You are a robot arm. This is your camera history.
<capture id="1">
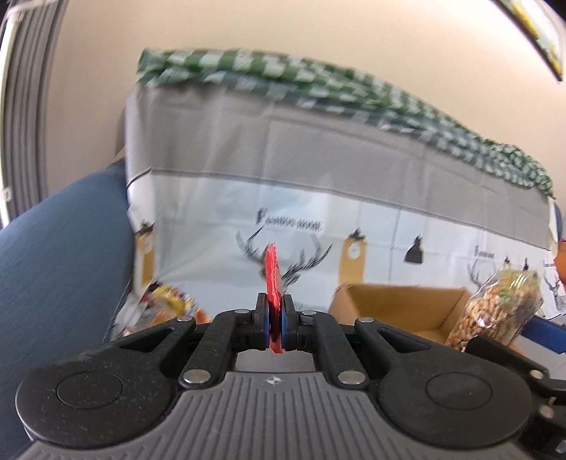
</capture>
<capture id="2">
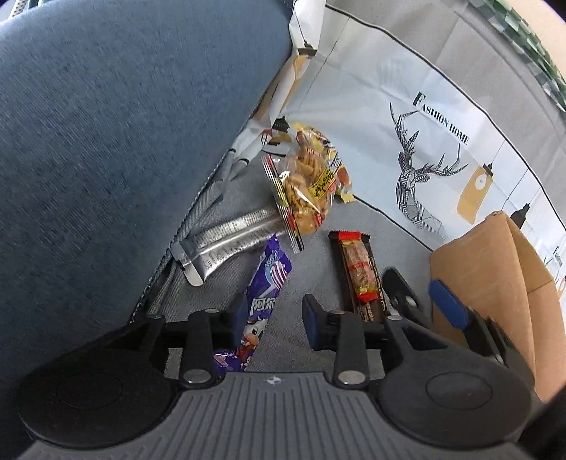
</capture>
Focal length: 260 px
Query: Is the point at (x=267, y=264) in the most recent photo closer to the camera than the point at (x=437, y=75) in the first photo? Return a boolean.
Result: True
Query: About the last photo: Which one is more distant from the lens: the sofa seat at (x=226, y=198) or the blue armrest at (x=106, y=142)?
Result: The sofa seat
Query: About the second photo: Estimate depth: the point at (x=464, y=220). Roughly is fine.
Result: 17 inches
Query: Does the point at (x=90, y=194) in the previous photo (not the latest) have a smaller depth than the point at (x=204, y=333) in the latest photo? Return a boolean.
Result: False
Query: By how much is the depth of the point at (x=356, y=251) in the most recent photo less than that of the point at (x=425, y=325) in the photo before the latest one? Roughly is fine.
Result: 7 inches
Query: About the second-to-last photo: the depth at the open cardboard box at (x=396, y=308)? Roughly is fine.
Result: 15 inches
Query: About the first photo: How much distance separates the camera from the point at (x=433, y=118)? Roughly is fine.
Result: 21 inches
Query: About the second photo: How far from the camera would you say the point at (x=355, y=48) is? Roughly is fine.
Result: 12 inches
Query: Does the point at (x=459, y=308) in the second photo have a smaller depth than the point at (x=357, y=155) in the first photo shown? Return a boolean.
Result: True
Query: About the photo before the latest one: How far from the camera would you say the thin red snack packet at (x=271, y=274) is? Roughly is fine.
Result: 6 inches
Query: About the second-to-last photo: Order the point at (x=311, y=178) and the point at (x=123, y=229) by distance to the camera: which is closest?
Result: The point at (x=123, y=229)
